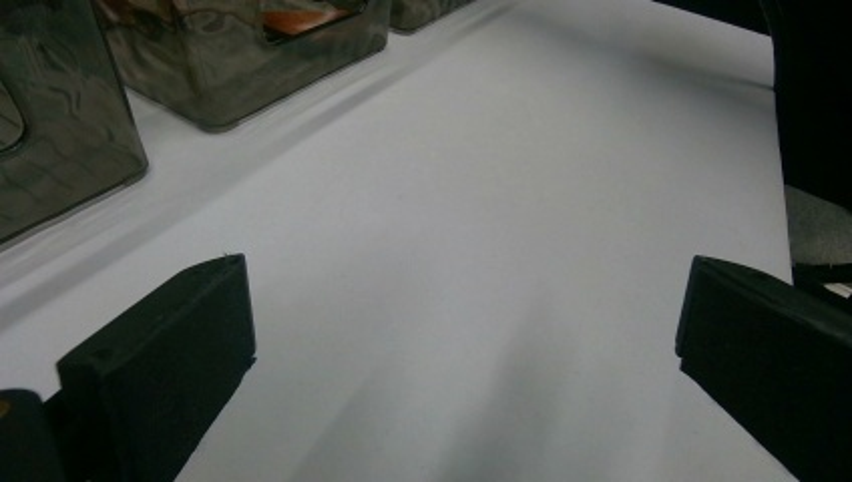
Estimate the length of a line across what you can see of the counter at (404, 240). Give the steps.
Physical size ≈ 33.2 cm
Edges: (25, 240), (784, 240)
Apparent size = 784 − 25 = 759 px
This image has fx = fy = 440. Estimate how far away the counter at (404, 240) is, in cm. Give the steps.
Depth = focal length × physical size ÷ apparent size = 440 × 33.2 ÷ 759 = 19.2 cm
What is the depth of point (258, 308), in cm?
14.9
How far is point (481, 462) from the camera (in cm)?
12.6
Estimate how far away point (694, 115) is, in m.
0.304
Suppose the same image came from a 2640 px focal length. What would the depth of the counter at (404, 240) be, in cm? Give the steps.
Depth = focal length × physical size ÷ apparent size = 2640 × 33.2 ÷ 759 = 115.5 cm
